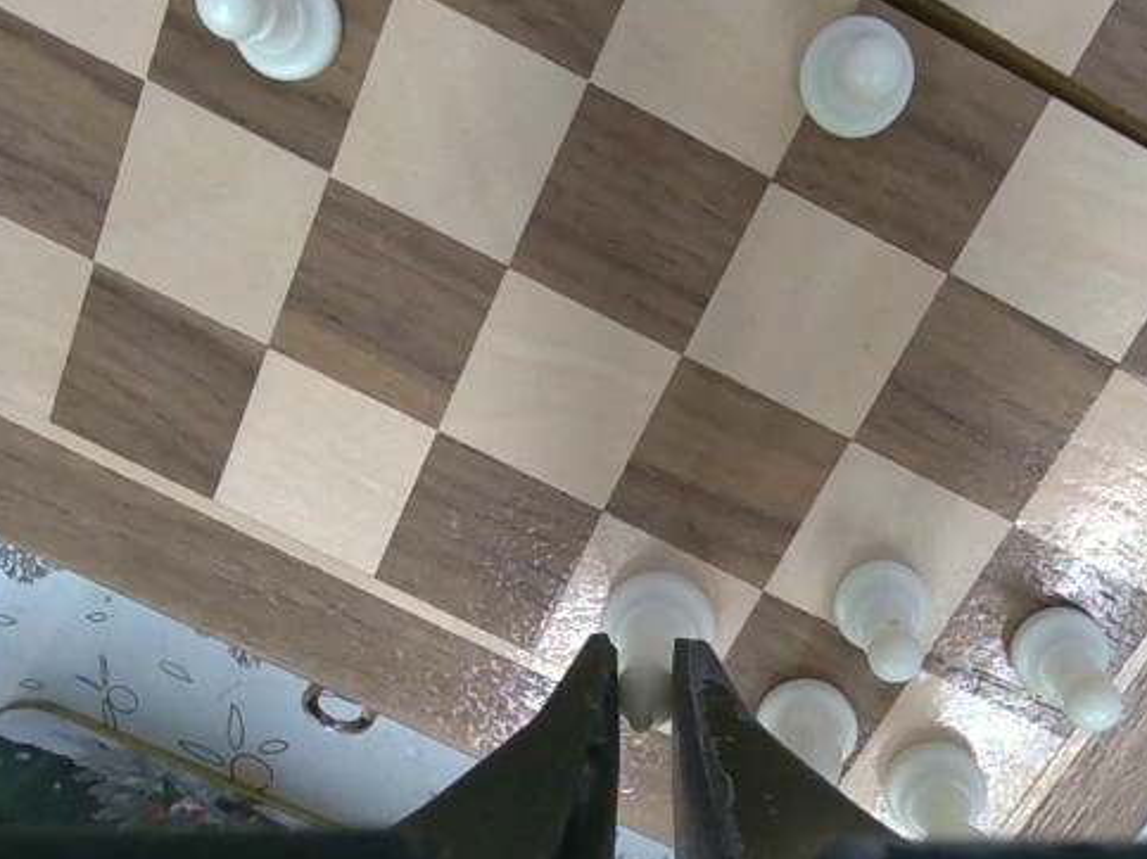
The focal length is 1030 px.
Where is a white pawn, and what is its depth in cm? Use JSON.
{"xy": [851, 70], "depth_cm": 14.3}
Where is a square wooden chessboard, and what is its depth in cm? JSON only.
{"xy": [426, 338], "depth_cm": 16.6}
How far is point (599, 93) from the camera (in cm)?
15.2
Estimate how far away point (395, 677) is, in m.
0.188
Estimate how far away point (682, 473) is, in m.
0.171
